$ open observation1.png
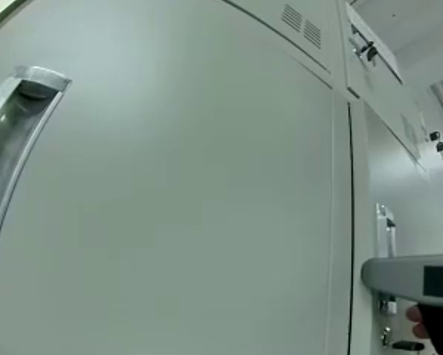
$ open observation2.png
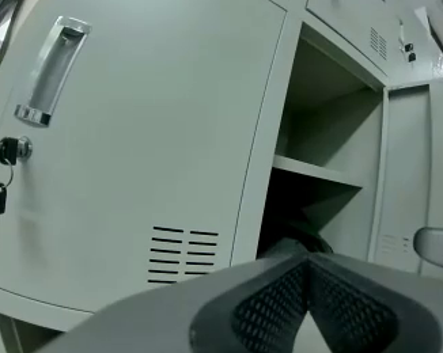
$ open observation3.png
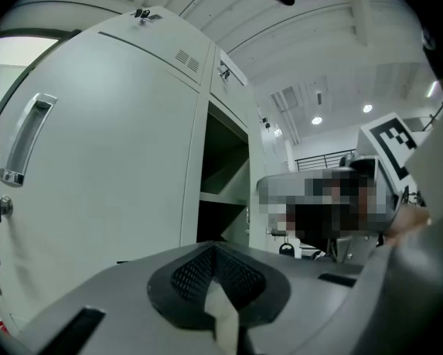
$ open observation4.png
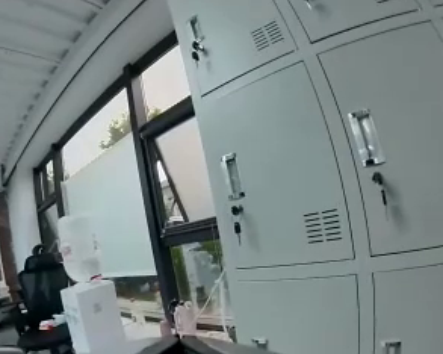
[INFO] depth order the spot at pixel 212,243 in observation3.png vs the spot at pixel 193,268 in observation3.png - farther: the spot at pixel 212,243 in observation3.png
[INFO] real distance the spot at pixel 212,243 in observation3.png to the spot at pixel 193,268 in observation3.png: 3.1 cm
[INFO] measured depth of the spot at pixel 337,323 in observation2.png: 7.4 cm
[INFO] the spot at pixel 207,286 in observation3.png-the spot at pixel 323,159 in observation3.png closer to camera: the spot at pixel 207,286 in observation3.png
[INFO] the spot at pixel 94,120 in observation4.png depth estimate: 242.8 cm
